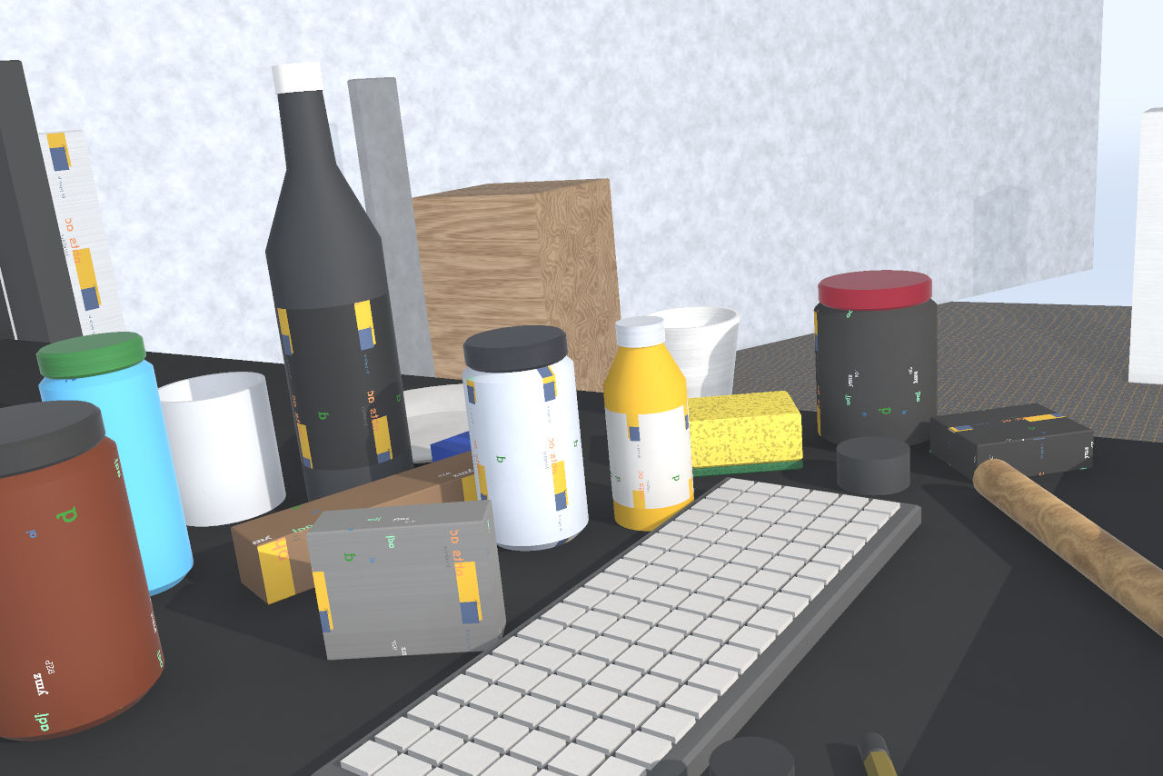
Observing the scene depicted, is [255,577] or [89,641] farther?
[255,577]

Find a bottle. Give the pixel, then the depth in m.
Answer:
[332,306], 0.668 m

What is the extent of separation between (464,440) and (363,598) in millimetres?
242

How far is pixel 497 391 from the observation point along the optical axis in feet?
1.995

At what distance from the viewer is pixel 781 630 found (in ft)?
1.608

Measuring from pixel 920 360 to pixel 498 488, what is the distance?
314mm

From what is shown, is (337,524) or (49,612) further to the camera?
(337,524)

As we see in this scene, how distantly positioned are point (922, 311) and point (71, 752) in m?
0.573

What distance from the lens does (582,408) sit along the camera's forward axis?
3.034ft

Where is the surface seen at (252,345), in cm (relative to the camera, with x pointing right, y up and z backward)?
(-109.0, 14.0, -344.8)

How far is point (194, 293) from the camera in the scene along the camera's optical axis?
3333 millimetres

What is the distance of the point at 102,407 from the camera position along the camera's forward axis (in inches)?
23.15

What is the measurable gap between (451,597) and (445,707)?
7.7 centimetres

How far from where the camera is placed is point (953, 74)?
4.658 metres

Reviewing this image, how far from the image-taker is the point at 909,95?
14.971 ft

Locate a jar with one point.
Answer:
[876,356]

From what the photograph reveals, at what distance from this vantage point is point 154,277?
326.8 centimetres

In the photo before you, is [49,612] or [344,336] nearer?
[49,612]

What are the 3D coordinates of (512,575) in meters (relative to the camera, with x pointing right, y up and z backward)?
(-0.040, -0.110, -0.608)
